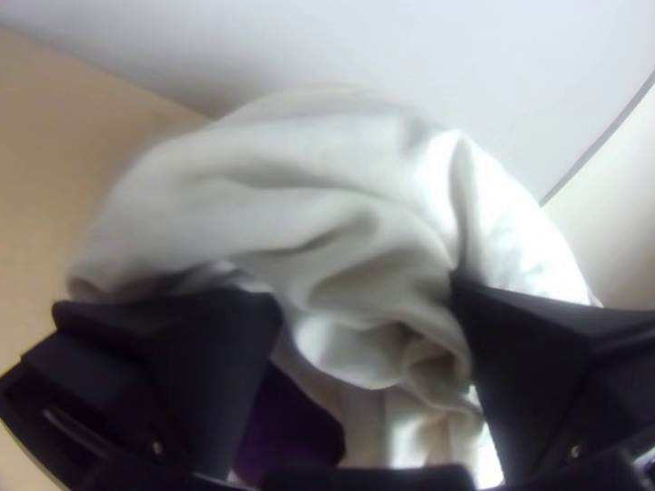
I need to know if the spot at <549, 101> is closer than 8 inches to the camera. (Y/N) Answer: N
What's the distance between the spot at <119, 166> and the spot at <549, 101> (inches)? Answer: 22.7 inches
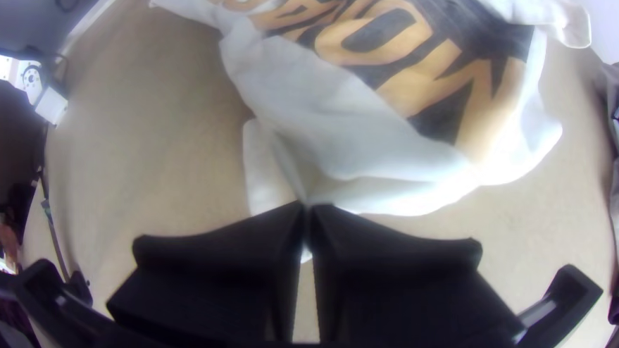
I need to know if the spot at <308, 167> is closer than 10 inches to the camera. (Y/N) Answer: Y
What's the distance between the spot at <490, 187> and the spot at <367, 199> (inches)? Answer: 3.7 inches
